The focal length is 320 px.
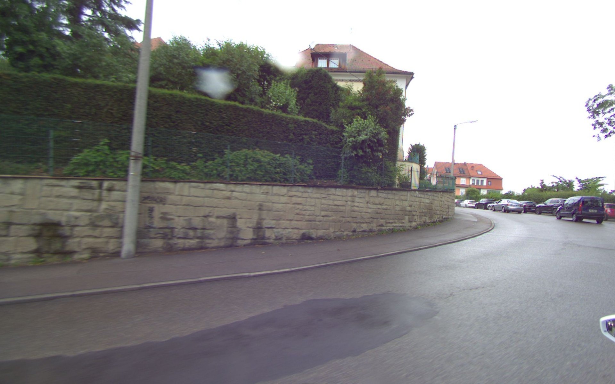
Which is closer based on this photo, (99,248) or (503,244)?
(99,248)

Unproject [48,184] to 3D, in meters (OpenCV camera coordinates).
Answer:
(-5.80, -0.20, 7.01)

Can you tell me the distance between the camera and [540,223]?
1896 centimetres

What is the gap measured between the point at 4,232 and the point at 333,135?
31.9ft

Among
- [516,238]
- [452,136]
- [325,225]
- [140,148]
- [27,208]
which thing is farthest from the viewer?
[452,136]

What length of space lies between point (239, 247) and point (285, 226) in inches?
64.8

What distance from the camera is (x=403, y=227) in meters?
14.1

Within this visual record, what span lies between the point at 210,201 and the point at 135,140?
234 centimetres

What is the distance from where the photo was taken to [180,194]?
8297mm

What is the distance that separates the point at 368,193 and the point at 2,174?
10558 millimetres

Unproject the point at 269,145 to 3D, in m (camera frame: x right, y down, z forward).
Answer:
(-1.34, -1.55, 10.41)

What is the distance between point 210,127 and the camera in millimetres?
9278

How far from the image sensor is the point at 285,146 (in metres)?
10.8

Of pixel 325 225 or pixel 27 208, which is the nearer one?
pixel 27 208

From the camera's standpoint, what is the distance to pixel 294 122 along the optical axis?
10.9 m

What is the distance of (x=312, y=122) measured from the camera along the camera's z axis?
11501mm

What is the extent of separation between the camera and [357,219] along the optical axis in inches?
473

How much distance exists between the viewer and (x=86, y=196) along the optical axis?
7.29m

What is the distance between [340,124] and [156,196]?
23.9 ft

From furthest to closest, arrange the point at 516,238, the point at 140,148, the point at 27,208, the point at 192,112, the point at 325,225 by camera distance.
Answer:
the point at 516,238
the point at 325,225
the point at 192,112
the point at 140,148
the point at 27,208

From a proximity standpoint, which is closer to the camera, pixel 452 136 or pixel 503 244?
pixel 503 244

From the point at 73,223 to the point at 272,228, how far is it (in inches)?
195

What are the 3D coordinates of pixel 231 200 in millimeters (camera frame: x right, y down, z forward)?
(-2226, 165, 8991)
